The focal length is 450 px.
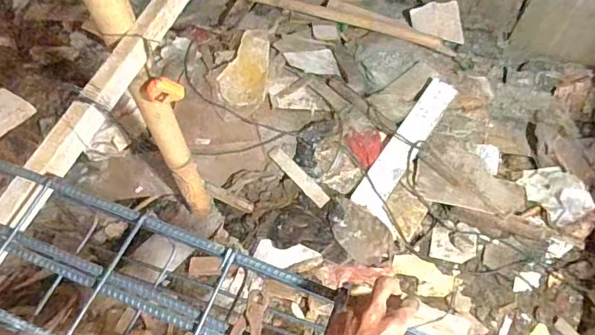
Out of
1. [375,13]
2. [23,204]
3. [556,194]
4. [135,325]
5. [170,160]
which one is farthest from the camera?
[375,13]

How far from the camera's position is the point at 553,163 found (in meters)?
1.568

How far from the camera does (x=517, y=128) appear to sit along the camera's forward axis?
1.712m

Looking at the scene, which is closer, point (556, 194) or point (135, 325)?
point (135, 325)

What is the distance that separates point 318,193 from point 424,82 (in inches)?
23.78

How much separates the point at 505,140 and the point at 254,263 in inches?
53.97

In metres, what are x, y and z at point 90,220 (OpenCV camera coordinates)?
(-0.715, 0.183, 1.565)

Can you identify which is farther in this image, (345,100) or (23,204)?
(345,100)

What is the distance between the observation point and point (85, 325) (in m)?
1.381

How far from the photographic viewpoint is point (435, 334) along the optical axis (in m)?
0.569

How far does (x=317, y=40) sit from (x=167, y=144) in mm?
885

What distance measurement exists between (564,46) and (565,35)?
4.0 cm

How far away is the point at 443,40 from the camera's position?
1.889 meters

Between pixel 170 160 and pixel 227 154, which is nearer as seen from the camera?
pixel 170 160

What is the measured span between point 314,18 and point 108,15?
1.239 m

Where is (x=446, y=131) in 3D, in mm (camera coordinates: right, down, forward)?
(528, -125, 1599)

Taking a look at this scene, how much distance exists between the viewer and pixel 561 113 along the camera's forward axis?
177.2cm

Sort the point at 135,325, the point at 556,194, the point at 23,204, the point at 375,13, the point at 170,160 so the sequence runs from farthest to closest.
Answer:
the point at 375,13, the point at 556,194, the point at 135,325, the point at 170,160, the point at 23,204

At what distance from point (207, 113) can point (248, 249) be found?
19.18 inches

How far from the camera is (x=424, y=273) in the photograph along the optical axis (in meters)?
1.416

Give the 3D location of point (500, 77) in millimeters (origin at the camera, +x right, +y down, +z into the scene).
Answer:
(815, -360, 1826)

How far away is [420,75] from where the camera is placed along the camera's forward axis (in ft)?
5.567

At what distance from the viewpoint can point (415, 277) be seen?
141.5 cm
